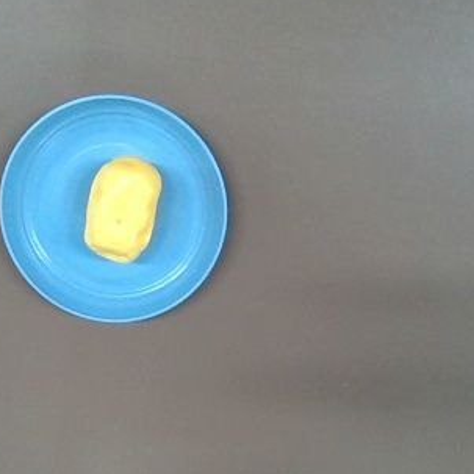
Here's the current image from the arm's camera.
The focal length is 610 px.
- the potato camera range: 19.6 inches
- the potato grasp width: 2.2 inches
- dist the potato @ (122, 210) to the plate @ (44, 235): 3.7 inches
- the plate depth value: 21.7 inches
